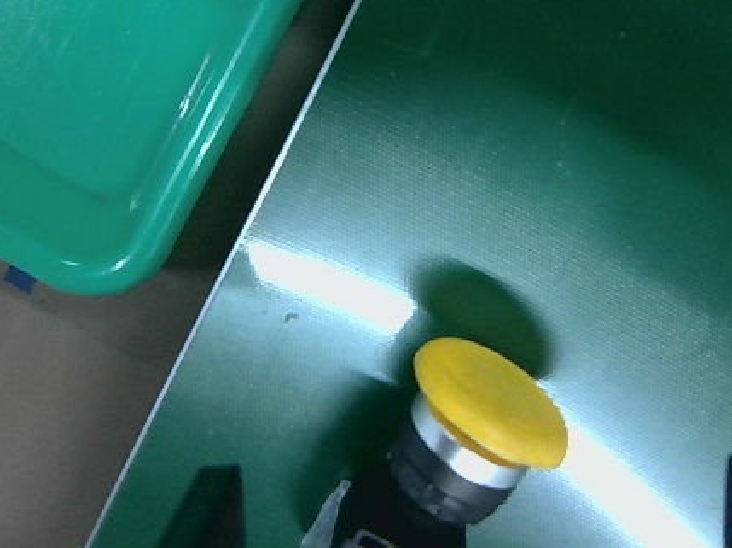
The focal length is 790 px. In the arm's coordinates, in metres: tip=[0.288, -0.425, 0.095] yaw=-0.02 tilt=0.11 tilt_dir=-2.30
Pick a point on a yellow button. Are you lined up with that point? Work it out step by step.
Yellow button: at (478, 393)
Where the gripper would land: (478, 460)
Gap right in the picture ≈ 0.001 m
Gap up in the picture ≈ 0.012 m
Picture right, in the arm's axes = (cos(yaw), sin(yaw)) = (cos(-0.02), sin(-0.02)) = (1.000, -0.020)
Picture up, in the arm's axes = (-sin(yaw), cos(yaw)) = (0.020, 1.000)
Move = gap right × picture right + gap up × picture up = 0.001 × (1.000, -0.020) + 0.012 × (0.020, 1.000) = (0.001, 0.012) m
New position = tip + move = (0.288, -0.425) + (0.001, 0.012) = (0.289, -0.413) m
Length of the move = √(0.001² + 0.012²) = 0.012 m
Lined up (within 0.02 m)? 0.012 < 0.02, so yes
